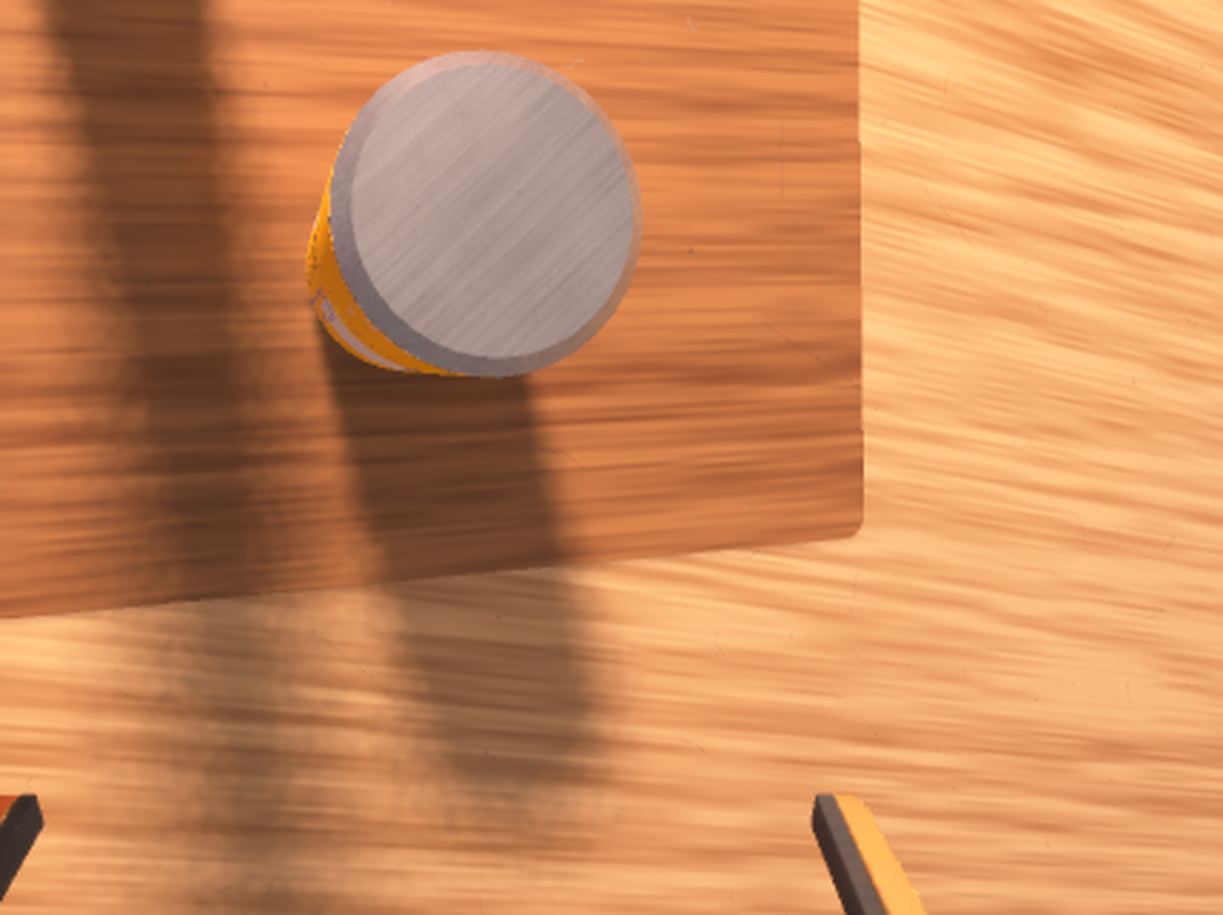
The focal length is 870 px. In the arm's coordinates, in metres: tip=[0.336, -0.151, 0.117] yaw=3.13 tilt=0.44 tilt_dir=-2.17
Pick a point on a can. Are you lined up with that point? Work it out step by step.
Can: pixel (474, 220)
Going straight down, the gripper lands at: (331, 533)
Offset right in the image ≈ 0.021 m
Offset up in the image ≈ 0.085 m
Image right, in the arm's axes = (cos(yaw), sin(yaw)) = (cos(3.13), sin(3.13)) = (-1.000, 0.012)
Image up, in the arm's axes = (-sin(yaw), cos(yaw)) = (-0.012, -1.000)
Move = offset right · image right + offset up · image up = 0.021 · (-1.000, 0.012) + 0.085 · (-0.012, -1.000) = (-0.022, -0.085) m
Target = tip + move = (0.336, -0.151) + (-0.022, -0.085) = (0.314, -0.236) m
Distance to move = √((-0.022)² + (-0.085)²) = 0.088 m
Lined up (within 0.02 m)? 0.088 ≥ 0.02, so no
